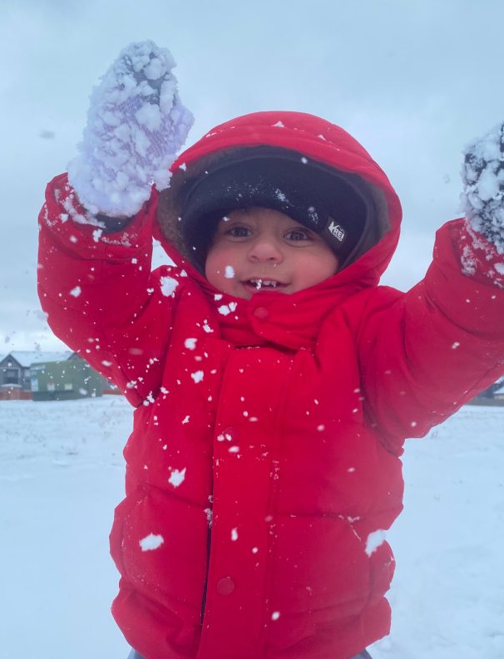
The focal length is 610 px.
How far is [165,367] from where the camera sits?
60.9 inches

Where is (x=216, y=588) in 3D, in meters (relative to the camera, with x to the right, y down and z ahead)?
(-0.08, 0.55, 1.27)

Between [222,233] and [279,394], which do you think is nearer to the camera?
[279,394]

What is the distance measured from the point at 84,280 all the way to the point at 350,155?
2.59 feet

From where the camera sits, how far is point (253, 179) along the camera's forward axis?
1656 mm

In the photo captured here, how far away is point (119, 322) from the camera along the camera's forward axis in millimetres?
1447

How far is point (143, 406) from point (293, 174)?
73 cm

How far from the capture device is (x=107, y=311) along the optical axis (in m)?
1.41

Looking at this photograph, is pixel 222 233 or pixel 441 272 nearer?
pixel 441 272

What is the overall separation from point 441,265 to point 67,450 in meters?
7.50

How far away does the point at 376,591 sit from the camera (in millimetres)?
1382

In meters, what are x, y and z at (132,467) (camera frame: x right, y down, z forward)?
(-0.30, 0.35, 1.53)

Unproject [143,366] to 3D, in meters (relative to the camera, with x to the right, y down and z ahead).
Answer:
(-0.27, 0.09, 1.54)

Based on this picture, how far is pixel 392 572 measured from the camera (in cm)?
147

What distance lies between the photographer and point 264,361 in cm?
146

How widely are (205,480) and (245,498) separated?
0.11 m

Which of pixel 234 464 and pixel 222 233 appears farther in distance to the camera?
pixel 222 233

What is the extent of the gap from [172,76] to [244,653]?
3.89ft

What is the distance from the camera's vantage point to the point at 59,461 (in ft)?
23.3

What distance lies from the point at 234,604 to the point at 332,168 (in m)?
1.14

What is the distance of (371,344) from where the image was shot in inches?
58.8
